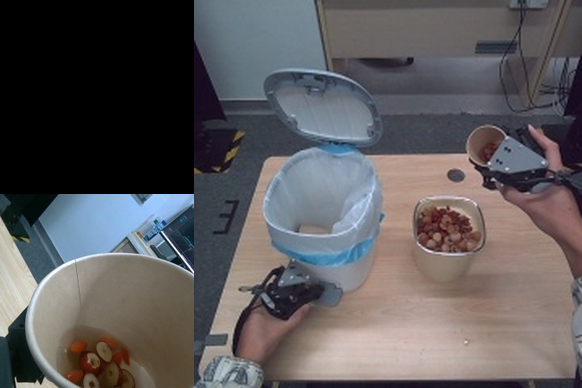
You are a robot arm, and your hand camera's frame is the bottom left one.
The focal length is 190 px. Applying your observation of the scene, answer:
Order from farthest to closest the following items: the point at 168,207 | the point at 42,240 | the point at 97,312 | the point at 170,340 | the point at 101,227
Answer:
the point at 42,240 → the point at 101,227 → the point at 168,207 → the point at 97,312 → the point at 170,340

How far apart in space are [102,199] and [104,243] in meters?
0.351

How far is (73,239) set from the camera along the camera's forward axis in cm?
169.1

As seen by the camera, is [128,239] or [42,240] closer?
[128,239]

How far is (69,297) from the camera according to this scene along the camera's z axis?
0.317 ft

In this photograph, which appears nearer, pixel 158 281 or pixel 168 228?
pixel 158 281

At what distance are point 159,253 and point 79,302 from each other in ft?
5.547

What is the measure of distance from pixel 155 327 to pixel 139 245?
1.373 meters

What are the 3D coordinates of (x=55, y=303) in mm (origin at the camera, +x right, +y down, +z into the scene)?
(-20, 6, 89)

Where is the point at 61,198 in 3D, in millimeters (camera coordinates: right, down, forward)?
(-317, -837, 1713)

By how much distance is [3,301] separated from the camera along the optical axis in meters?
0.402

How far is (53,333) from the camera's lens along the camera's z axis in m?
0.089

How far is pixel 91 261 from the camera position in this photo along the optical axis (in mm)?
97

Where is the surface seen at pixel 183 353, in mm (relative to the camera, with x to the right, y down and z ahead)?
(41, 30, 88)

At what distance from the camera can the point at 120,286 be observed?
11.1 centimetres

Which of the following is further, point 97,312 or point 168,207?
point 168,207

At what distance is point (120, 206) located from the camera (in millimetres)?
1448

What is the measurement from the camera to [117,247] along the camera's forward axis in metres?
1.493

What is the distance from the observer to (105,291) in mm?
112

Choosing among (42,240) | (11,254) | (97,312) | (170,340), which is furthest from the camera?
(42,240)

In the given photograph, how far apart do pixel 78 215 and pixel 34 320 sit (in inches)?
67.58

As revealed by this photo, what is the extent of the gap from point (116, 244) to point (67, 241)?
0.495m

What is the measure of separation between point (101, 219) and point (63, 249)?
1.504ft
